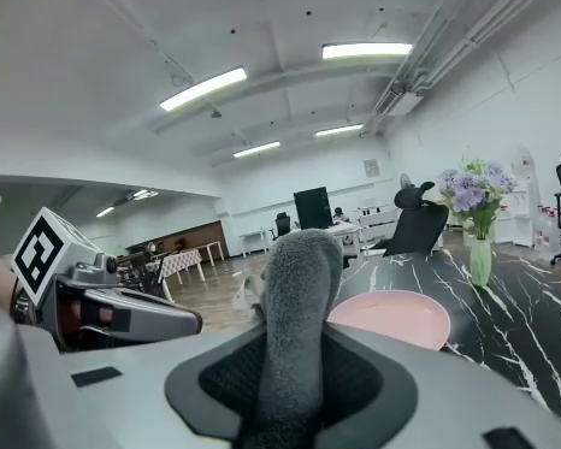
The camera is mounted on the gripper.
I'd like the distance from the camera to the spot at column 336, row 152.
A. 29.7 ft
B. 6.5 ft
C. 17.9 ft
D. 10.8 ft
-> C.
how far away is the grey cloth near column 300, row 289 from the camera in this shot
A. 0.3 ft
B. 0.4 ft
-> A.
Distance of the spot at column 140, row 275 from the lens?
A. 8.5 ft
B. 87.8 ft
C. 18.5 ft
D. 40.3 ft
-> A.
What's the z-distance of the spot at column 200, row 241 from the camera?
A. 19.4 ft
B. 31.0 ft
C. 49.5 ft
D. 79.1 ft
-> A.
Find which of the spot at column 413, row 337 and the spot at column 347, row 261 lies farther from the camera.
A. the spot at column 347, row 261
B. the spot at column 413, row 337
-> A.
